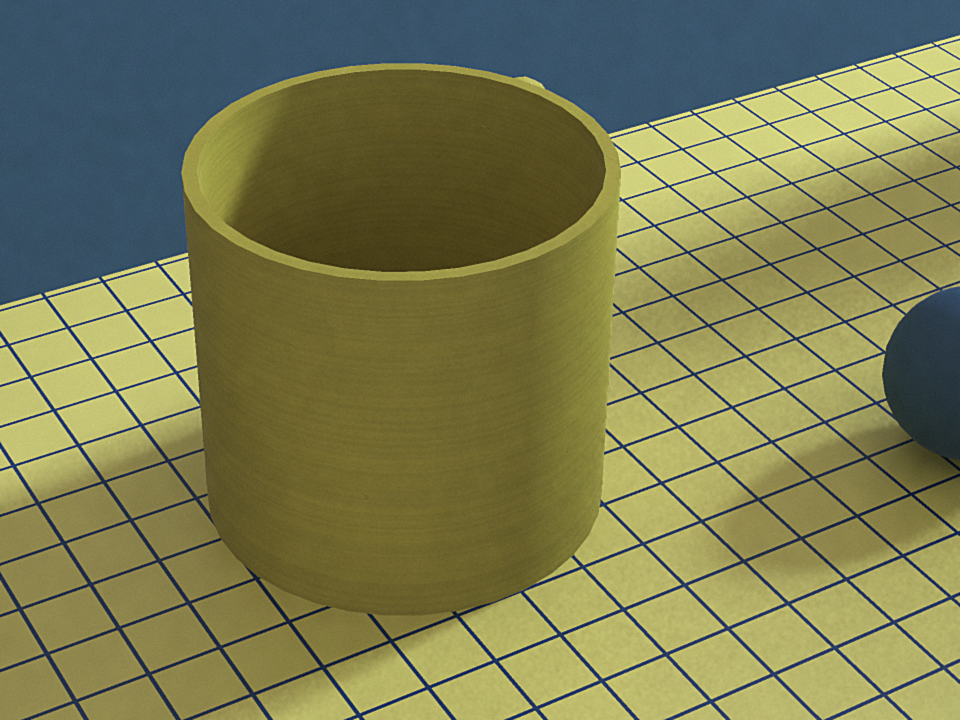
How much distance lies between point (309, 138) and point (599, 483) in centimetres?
9.8

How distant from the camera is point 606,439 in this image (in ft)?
1.554

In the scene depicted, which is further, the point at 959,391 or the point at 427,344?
the point at 959,391

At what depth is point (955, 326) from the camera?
1.467 ft

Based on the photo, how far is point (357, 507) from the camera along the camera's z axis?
408 millimetres

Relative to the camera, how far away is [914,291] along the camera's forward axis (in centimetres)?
52.7

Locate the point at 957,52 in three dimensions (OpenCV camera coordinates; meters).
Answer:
(0.149, -0.096, 0.640)

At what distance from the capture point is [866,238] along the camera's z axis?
54.8 cm

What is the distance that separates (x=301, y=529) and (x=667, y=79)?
68.6 centimetres

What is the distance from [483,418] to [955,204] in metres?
0.217

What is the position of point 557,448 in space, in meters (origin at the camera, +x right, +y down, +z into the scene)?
(0.016, 0.018, 0.416)

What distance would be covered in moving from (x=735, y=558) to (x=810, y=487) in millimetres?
31

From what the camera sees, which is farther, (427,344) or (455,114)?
(455,114)

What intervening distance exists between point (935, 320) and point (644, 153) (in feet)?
0.500

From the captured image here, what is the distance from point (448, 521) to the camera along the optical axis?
41.1cm

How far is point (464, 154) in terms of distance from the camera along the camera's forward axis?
17.94 inches

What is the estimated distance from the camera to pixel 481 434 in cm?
40.1

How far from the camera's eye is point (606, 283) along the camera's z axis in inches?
16.19

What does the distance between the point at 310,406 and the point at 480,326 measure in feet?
0.124

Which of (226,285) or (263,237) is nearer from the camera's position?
(226,285)

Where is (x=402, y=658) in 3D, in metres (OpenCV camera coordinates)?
(-0.016, 0.060, 0.413)
